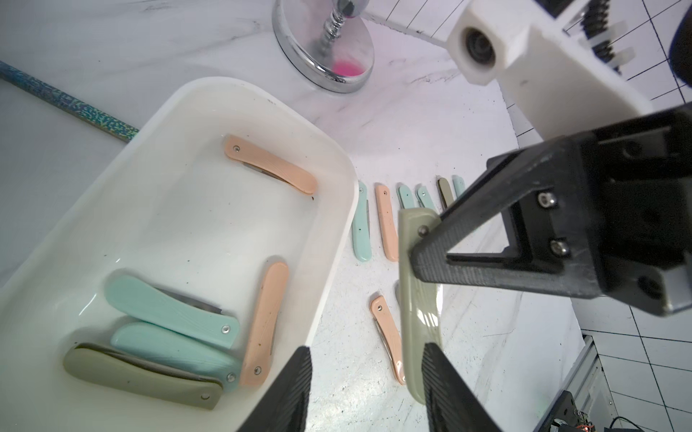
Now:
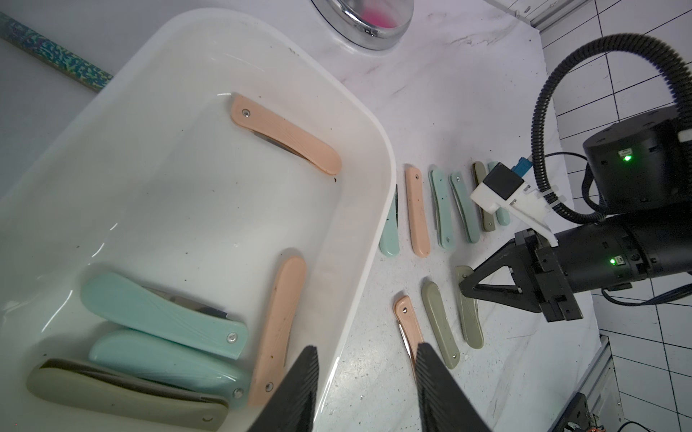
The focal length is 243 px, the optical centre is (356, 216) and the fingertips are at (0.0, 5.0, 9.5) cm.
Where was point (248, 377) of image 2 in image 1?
[239, 363]
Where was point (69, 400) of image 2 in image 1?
[95, 376]
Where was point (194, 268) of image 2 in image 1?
[194, 272]
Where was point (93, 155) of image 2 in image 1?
[122, 185]
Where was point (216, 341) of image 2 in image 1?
[213, 332]
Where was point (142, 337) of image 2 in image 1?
[153, 328]
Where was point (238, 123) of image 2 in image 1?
[230, 156]
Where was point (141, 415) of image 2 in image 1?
[151, 391]
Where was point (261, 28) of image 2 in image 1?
[246, 87]
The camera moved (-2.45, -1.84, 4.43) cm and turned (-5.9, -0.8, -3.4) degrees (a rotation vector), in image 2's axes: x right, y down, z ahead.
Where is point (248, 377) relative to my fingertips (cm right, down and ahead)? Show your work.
Same point in image 1: (239, 363)
Lens distortion: small
With the camera's turn undone = (239, 363) rotated by (5.9, 0.8, 3.4) degrees = (242, 323)
Parallax in y = 323 - 377 = -54 px
Pixels from centre = 323 - 216 = 107 px
Depth = (focal length · move down - pixels from centre · move ahead) / parallax = (243 · (-1.84) - 107 · 4.43) / (-54) = (-447.12 - 474.01) / (-54) = -921.13 / (-54) = 17.1 cm
Right of the camera ≈ -7.6 cm
Down from the camera ≈ 10.6 cm
Offset = (right, down, depth) - fingertips = (-7.6, 10.6, 17.1) - (0.0, 5.0, 9.5) = (-7.6, 5.6, 7.6) cm
If I closed now, would that point be between the fingertips? no
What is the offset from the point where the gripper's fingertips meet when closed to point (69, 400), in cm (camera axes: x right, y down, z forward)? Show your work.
Same point in image 1: (95, 376)
Lens distortion: small
With the camera's turn undone = (95, 376) rotated by (5.9, 0.8, 3.4) degrees = (109, 326)
Parallax in y = 326 - 400 = -74 px
Pixels from centre = 326 - 216 = 110 px
Depth = (focal length · move down - pixels from centre · move ahead) / parallax = (243 · (-1.84) - 110 · 4.43) / (-74) = (-447.12 - 487.3) / (-74) = -934.42 / (-74) = 12.6 cm
Right of the camera ≈ -14.9 cm
Down from the camera ≈ 8.9 cm
Offset = (right, down, depth) - fingertips = (-14.9, 8.9, 12.6) - (0.0, 5.0, 9.5) = (-14.9, 3.9, 3.1) cm
If I closed now, would that point be between the fingertips? no
